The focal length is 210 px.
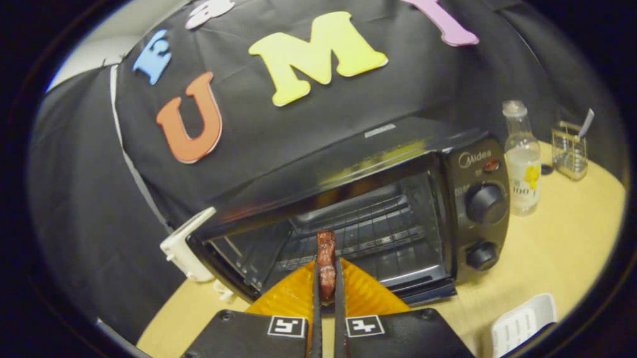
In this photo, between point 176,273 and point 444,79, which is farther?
point 176,273

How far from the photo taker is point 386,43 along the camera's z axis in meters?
0.410

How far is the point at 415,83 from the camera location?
43.6cm

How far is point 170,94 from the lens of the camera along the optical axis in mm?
521

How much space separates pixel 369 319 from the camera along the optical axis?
0.060m

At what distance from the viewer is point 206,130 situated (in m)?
0.558

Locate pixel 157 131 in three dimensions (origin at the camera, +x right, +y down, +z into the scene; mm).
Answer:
(-610, -208, 559)

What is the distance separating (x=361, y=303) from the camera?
0.078 meters

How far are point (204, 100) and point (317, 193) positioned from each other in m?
0.600

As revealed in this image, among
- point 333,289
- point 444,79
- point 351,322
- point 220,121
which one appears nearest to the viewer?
point 351,322

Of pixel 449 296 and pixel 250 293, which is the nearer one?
pixel 449 296

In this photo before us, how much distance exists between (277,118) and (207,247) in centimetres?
43.0

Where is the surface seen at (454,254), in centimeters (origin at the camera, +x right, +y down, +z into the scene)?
(13.2, 8.3, 15.2)

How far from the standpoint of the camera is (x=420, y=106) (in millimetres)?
454

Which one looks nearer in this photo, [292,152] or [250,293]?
[250,293]

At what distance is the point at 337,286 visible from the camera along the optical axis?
0.322 feet

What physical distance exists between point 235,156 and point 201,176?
0.160m

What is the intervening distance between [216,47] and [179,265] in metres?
0.782

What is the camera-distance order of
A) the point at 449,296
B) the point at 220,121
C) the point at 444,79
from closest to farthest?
the point at 449,296, the point at 444,79, the point at 220,121

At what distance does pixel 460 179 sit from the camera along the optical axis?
0.398 ft

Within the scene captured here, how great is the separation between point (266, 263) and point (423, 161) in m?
0.280

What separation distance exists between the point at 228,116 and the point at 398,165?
56.1 centimetres

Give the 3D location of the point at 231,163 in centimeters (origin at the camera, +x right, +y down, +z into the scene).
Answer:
(-26.9, -5.6, 58.1)
